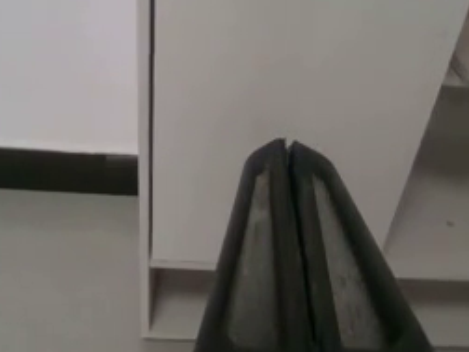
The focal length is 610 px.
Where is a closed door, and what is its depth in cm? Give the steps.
Position in the image: (317, 32)
Opposite edges: (151, 47), (446, 63)
Size in the image = sqrt((446 - 151)^2 + (63 - 47)^2) = 295 px
Actual size ≈ 21.4 cm
Distance = focal length * actual size / size in the image = 610 * 21.4 / 295 = 44.3 cm
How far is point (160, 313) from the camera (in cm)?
66.4
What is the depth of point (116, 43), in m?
0.686
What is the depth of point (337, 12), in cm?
41.1
